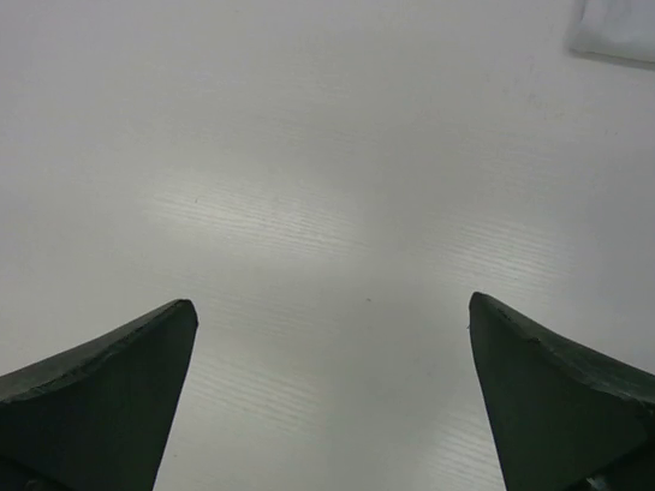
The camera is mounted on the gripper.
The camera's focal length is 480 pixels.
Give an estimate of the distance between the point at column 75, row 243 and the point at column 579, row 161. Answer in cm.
41.2

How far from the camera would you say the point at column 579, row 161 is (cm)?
33.0

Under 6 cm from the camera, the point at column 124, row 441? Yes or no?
No.

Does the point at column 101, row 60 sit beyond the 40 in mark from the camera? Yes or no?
No.

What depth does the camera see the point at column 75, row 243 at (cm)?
41.8

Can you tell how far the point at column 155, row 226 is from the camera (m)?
0.401

